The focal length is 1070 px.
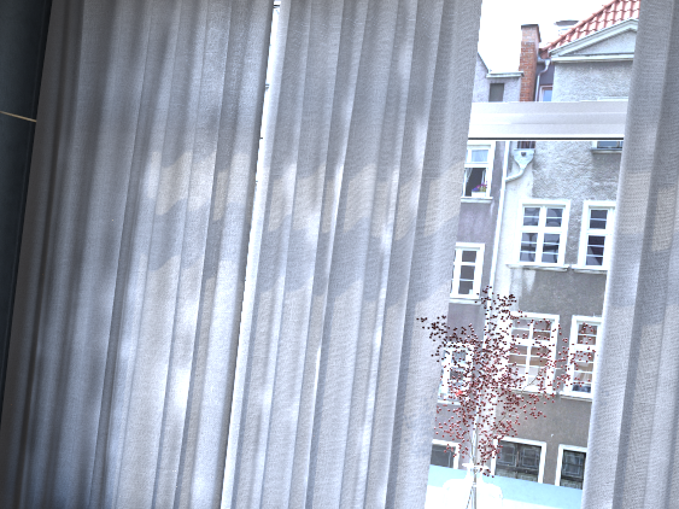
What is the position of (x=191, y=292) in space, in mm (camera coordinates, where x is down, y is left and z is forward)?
(124, 487, 3485)

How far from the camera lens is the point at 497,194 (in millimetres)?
3481

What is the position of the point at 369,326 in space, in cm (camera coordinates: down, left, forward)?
(21, -9, 313)

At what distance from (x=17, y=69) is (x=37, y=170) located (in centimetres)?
46

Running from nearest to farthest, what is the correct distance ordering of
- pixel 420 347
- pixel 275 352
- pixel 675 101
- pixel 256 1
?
pixel 675 101 → pixel 420 347 → pixel 275 352 → pixel 256 1

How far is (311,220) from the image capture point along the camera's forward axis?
329 cm

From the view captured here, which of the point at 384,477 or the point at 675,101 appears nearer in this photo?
the point at 675,101

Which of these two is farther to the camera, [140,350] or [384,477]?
[140,350]

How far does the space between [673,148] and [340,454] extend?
4.08 ft

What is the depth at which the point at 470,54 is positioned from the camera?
318cm

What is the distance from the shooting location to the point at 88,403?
358cm

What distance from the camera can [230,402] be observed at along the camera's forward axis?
3.31 metres

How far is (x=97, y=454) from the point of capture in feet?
11.6

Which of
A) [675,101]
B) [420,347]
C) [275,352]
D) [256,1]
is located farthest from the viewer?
[256,1]

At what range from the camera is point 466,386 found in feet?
10.4

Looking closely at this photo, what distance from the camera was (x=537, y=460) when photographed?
3.31m

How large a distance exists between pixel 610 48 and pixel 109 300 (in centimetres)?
180

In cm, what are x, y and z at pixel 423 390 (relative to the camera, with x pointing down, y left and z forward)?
(39, -24, 308)

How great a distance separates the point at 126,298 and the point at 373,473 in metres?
1.10

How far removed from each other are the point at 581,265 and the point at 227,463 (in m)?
1.25

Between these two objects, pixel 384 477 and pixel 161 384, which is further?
pixel 161 384

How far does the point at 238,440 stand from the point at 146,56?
1.35 meters

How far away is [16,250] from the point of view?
4.03 metres
